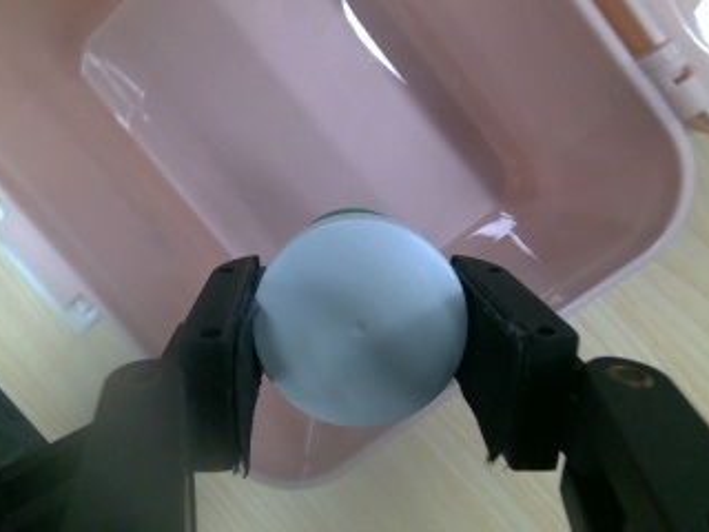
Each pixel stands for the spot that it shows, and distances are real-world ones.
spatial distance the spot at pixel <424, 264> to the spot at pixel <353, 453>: 85mm
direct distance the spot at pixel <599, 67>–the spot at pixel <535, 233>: 87mm
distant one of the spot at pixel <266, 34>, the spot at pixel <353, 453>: the spot at pixel <266, 34>
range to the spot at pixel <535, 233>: 215mm
